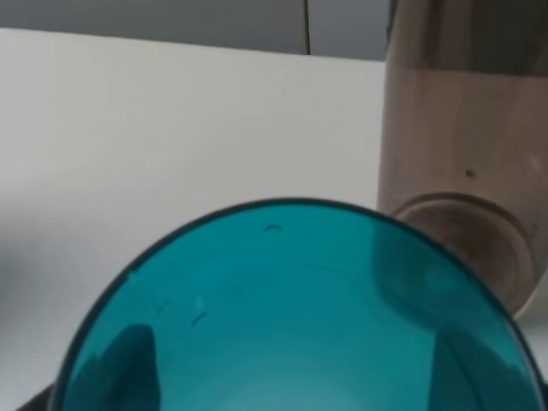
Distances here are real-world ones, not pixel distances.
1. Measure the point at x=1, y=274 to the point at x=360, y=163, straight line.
It comes to 17.3 centimetres.
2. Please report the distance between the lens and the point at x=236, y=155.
That's 27.3 centimetres.
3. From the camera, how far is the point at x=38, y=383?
19.5 centimetres from the camera.
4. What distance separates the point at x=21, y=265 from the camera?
Somewhere near 23.1 centimetres.
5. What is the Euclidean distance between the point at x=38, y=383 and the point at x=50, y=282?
That's roughly 4.5 centimetres.
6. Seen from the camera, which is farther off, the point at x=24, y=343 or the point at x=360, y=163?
the point at x=360, y=163
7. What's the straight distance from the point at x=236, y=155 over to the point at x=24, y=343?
Approximately 13.0 centimetres.
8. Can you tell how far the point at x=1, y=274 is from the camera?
Its depth is about 22.9 centimetres.
